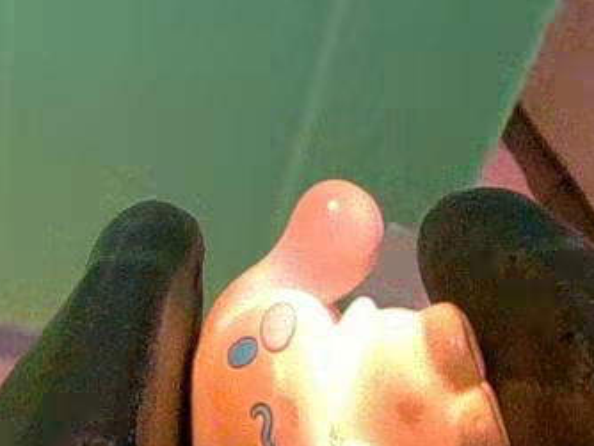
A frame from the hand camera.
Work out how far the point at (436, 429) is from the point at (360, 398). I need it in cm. The Euclidean distance from the point at (436, 429) to the point at (360, 398) measures 0.8 centimetres.
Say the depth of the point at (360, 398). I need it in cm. From the viewpoint of this photo, the point at (360, 398) is 7.7 centimetres away.
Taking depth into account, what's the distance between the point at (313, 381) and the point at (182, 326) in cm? The direct distance between the point at (313, 381) and the point at (182, 326) works out to 1.5 centimetres.
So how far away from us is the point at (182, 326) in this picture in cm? The distance from the camera to the point at (182, 326) is 7.9 centimetres.
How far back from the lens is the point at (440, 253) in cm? Measured from the camera, the point at (440, 253) is 9.2 centimetres away.
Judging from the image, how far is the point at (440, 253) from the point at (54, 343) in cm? The actual distance between the point at (440, 253) and the point at (54, 343) is close to 4.8 centimetres.
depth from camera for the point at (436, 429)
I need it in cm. The camera sees the point at (436, 429) at a depth of 7.5 centimetres.
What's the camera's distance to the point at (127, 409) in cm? The point at (127, 409) is at a depth of 6.1 centimetres.
